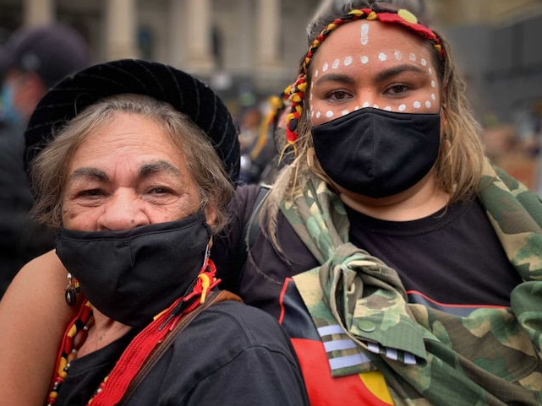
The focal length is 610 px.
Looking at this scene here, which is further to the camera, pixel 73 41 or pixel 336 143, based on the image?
pixel 73 41

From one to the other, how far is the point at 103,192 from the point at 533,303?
3.32ft

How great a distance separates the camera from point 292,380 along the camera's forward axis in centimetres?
118

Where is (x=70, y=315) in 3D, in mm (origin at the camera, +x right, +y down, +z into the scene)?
(-484, 271, 1468)

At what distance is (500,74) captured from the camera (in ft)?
61.7

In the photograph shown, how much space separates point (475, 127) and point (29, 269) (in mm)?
1308

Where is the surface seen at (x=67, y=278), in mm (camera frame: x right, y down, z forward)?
(-498, 184, 1483)

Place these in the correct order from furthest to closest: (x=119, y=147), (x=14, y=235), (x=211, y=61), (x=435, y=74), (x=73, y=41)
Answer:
(x=211, y=61) → (x=73, y=41) → (x=14, y=235) → (x=435, y=74) → (x=119, y=147)

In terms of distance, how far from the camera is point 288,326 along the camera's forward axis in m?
1.41

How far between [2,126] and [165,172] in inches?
80.5

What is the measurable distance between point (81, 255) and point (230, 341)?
0.38m

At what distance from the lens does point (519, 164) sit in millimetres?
6017

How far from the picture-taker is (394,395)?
1332 mm

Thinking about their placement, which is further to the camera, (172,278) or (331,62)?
(331,62)

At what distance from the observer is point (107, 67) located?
1450 millimetres

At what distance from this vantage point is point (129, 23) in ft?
102

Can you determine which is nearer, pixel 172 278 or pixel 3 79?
pixel 172 278

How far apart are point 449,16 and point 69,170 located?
91.6 feet

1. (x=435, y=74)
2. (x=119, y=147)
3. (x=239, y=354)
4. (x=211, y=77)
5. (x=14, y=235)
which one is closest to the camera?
(x=239, y=354)

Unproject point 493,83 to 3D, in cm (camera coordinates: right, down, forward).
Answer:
(706, -379, 1917)

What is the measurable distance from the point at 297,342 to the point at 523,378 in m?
0.52

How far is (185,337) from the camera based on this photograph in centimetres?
121

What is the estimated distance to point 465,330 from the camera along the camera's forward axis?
4.53ft
